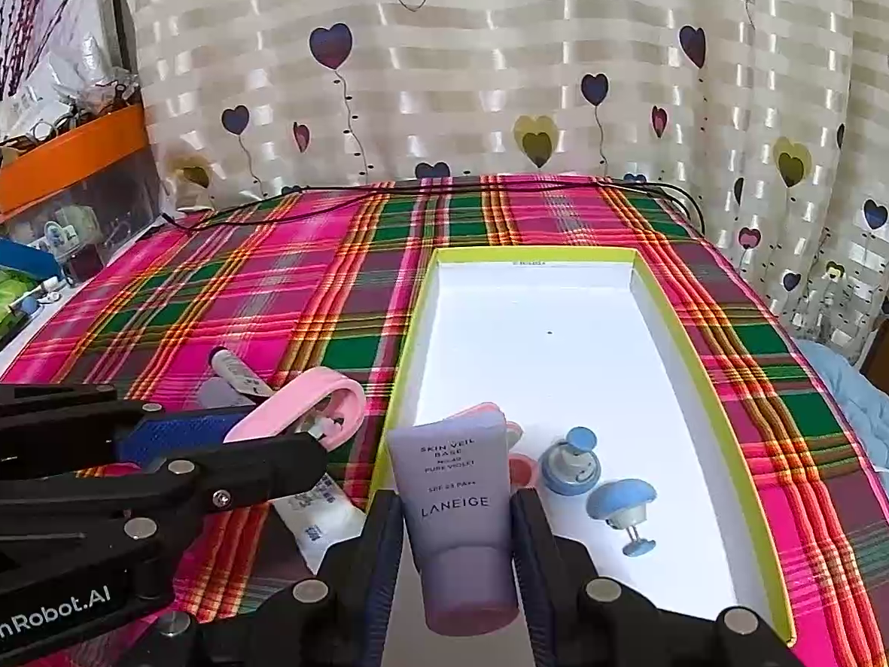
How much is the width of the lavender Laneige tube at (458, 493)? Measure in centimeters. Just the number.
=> 2.7
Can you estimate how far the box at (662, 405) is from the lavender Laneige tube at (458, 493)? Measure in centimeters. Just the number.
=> 16.6
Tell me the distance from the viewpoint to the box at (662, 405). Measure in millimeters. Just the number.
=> 239
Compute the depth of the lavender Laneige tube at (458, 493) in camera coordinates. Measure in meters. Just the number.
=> 0.119
